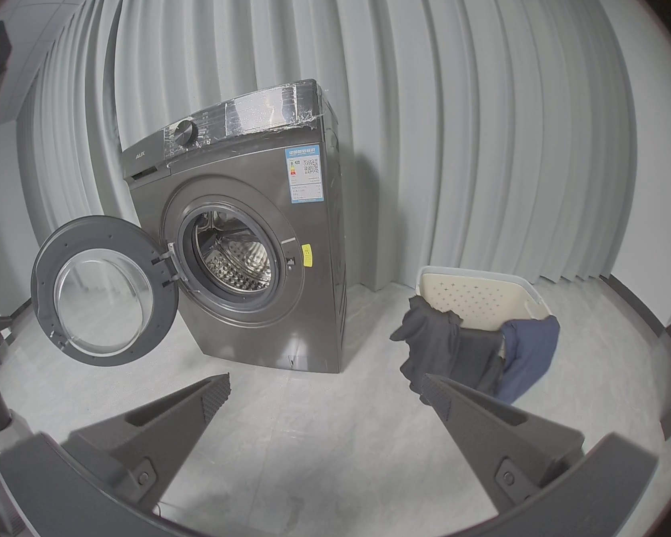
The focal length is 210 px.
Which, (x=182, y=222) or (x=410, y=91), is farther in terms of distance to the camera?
(x=410, y=91)

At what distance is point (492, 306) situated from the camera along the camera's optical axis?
2.062ft

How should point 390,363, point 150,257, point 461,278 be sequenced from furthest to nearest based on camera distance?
point 390,363 > point 461,278 > point 150,257

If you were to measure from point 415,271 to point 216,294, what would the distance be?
0.94m

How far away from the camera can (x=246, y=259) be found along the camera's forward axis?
826mm

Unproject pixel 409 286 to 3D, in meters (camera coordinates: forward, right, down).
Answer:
(1.151, 0.420, 0.100)

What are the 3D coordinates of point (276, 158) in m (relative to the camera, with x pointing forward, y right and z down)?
(0.369, -0.113, -0.217)

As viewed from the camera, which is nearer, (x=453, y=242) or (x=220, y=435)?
(x=220, y=435)

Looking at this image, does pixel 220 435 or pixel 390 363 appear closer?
pixel 220 435

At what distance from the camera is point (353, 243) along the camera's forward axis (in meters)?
1.07

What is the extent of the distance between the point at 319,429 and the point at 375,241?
815 mm

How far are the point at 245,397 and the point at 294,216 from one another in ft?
2.10

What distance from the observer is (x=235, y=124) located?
1.092 feet

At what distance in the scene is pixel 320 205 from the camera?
0.41m

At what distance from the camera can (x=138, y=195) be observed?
42.9cm

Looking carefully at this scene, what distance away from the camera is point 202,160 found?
37.5 centimetres

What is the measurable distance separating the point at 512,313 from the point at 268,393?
0.89 metres

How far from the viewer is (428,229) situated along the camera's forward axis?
95.5 cm

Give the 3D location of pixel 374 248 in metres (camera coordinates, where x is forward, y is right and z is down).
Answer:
(1.029, 0.193, -0.099)

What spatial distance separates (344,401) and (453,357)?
38.5cm

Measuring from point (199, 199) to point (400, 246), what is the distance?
0.94 m

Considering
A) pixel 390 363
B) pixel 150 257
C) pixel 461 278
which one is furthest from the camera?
pixel 390 363

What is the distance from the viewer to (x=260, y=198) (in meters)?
0.42
